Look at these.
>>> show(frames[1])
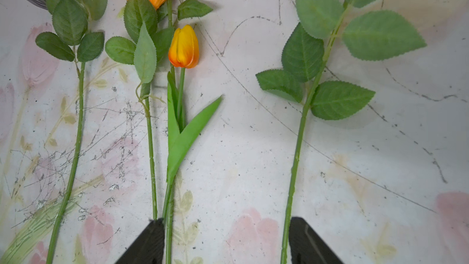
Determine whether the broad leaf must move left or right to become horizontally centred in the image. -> left
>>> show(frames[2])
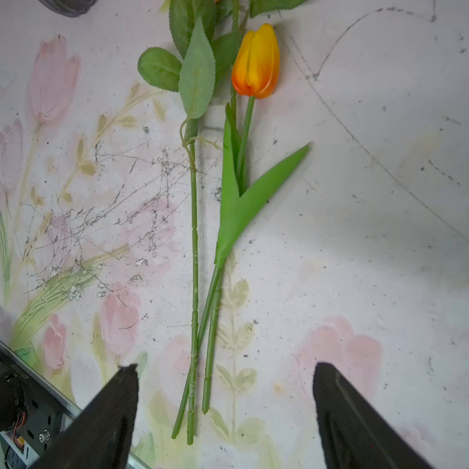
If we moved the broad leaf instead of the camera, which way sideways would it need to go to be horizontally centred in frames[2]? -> right
